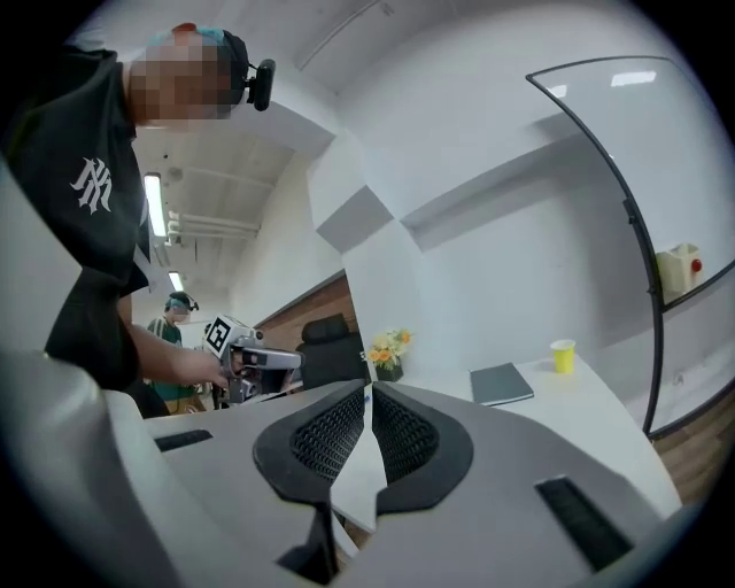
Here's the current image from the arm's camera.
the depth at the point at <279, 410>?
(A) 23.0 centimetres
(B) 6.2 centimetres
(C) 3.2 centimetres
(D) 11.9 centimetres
B
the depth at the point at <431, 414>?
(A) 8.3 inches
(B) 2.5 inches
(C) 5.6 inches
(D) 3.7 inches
B
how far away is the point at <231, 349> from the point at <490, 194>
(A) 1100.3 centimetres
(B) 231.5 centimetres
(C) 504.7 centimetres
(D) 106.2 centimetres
D
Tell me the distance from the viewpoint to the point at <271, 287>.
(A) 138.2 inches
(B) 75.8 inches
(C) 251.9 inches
B
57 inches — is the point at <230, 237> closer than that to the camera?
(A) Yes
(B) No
B
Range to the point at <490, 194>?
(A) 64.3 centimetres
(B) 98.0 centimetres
A
